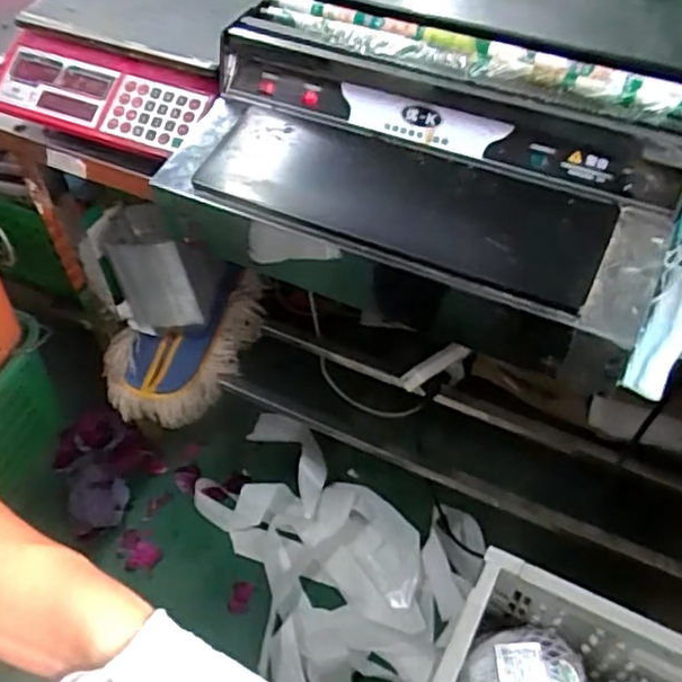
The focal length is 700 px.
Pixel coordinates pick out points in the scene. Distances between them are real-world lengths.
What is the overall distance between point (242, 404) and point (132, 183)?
0.795 metres

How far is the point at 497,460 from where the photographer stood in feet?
4.916

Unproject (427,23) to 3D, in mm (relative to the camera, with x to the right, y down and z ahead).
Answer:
(93, -340, 753)

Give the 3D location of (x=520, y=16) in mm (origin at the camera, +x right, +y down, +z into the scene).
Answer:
(191, -347, 754)

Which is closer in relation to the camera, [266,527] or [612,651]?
[612,651]

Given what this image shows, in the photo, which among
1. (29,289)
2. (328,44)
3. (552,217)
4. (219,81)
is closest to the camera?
(552,217)

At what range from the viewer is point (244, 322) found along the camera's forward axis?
4.454 feet

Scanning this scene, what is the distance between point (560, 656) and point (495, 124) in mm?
494

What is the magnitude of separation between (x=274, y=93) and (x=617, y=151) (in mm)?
360

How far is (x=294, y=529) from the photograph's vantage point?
4.625 feet

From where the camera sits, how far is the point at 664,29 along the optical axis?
0.719 m

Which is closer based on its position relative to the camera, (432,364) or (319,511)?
(432,364)

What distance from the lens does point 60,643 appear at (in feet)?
1.123

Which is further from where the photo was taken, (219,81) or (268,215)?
(219,81)

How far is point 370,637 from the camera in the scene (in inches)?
51.22

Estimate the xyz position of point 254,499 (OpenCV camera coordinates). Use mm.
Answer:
(-182, 332, 1460)

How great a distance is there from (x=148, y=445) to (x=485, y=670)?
1.103 meters

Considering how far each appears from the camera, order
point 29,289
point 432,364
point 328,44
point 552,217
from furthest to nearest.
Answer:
point 29,289, point 432,364, point 328,44, point 552,217

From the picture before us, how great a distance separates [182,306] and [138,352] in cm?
15.8

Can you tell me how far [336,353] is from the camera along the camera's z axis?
132.6cm

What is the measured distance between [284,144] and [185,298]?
53.9 centimetres

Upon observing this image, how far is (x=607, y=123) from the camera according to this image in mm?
641

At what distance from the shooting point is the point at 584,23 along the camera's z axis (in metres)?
0.729
